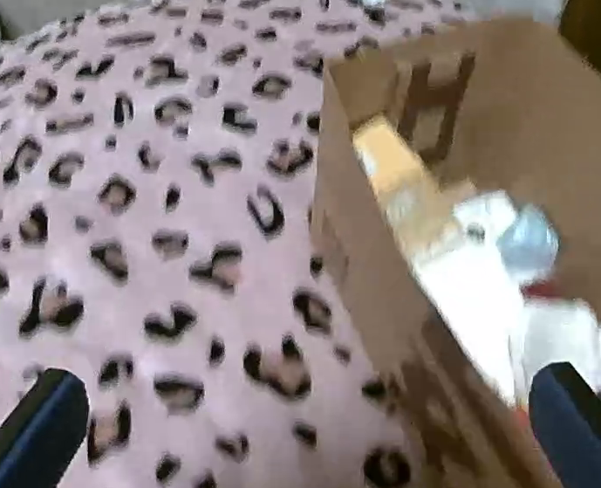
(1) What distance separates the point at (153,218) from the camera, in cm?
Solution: In this image, the depth of the point at (153,218) is roughly 37.8 cm.
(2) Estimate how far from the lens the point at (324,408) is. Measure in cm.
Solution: The distance between the lens and the point at (324,408) is 30.7 cm.
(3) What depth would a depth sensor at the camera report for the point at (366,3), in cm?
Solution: From the viewpoint of this photo, the point at (366,3) is 57.9 cm away.
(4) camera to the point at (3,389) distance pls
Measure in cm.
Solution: Relative to the camera, the point at (3,389) sits at a depth of 29.5 cm.
